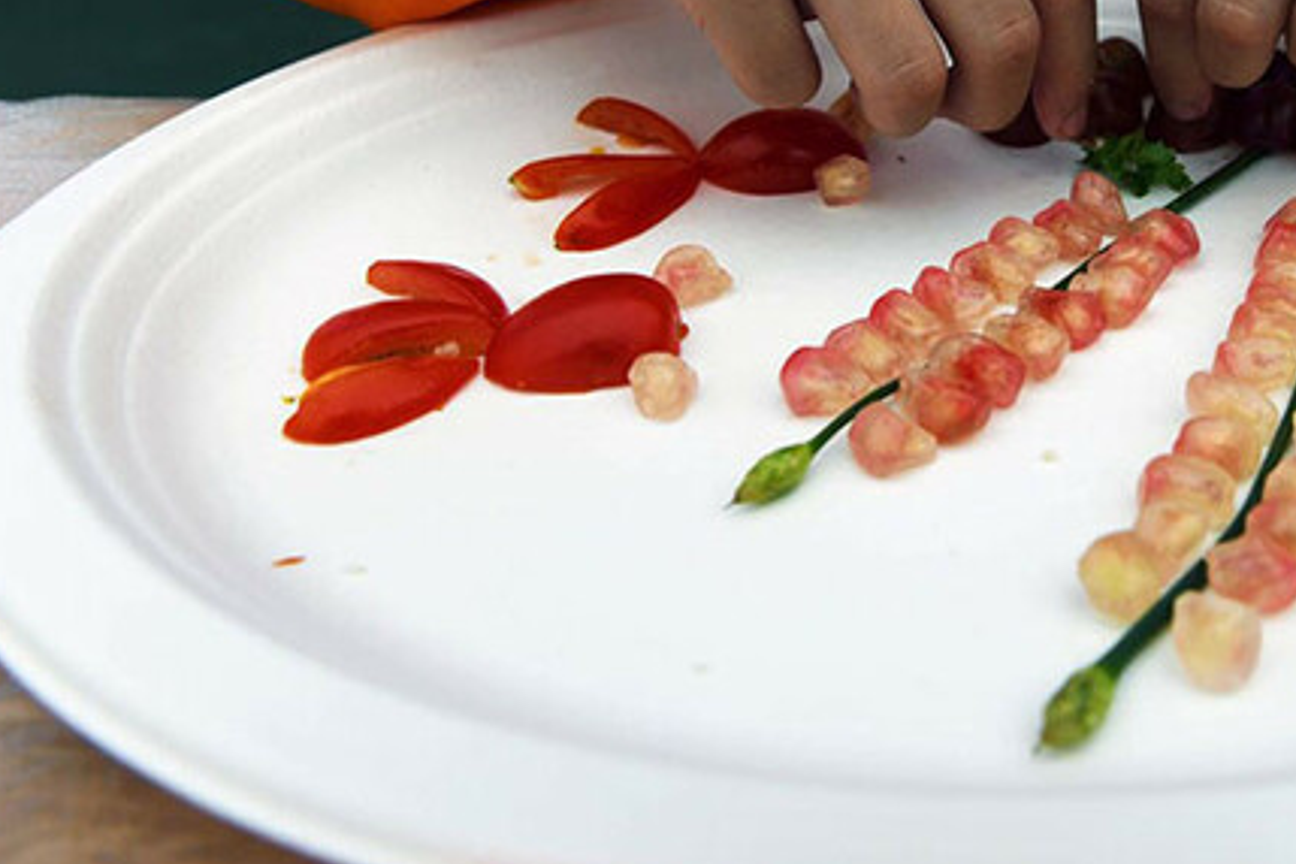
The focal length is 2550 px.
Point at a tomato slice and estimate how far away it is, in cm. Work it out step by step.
Position in the image: (584, 333)
Opposite edges: (484, 367), (678, 303)
Apparent size = sqrt((678 - 484)^2 + (367 - 303)^2) = 204 px
True size ≈ 2.6 cm
Depth = focal length * true size / apparent size = 2550 * 2.6 / 204 = 32.5 cm
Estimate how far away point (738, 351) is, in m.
0.332
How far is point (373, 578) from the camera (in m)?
0.287
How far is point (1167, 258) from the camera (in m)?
0.349
